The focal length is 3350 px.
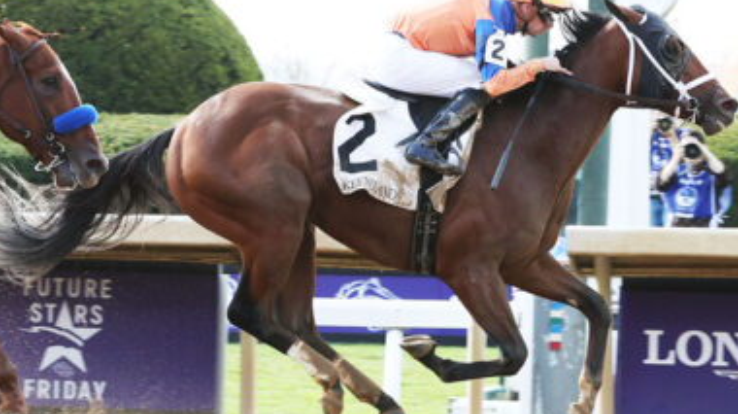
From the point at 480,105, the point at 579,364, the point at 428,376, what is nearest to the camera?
the point at 480,105

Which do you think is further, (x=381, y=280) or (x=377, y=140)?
(x=381, y=280)

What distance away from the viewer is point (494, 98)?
12604 millimetres

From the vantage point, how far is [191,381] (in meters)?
14.2

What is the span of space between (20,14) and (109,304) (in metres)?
9.57

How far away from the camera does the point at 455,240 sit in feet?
40.9

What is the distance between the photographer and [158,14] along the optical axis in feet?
78.0

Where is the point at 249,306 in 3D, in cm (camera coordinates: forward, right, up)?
(1278, -46, -38)

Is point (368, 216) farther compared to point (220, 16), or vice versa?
point (220, 16)

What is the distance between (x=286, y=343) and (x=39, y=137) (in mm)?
1448

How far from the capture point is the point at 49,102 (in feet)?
39.0

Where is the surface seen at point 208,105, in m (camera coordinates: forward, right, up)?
(13.05, -0.62, 0.39)

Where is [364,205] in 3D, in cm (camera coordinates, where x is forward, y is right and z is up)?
(1268, -2, 1)

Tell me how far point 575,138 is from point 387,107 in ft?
2.42

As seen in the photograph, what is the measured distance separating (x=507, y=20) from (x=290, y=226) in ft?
3.73

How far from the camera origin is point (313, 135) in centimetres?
1279

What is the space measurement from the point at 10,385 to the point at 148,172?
196 centimetres

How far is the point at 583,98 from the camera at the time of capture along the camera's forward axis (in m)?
12.9

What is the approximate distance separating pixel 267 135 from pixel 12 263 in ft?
3.88

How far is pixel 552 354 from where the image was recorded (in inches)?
612

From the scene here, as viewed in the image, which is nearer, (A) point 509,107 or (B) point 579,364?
(A) point 509,107

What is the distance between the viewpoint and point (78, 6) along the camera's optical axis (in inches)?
931

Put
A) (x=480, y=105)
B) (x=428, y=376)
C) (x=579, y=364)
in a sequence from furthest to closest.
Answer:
(x=428, y=376) → (x=579, y=364) → (x=480, y=105)
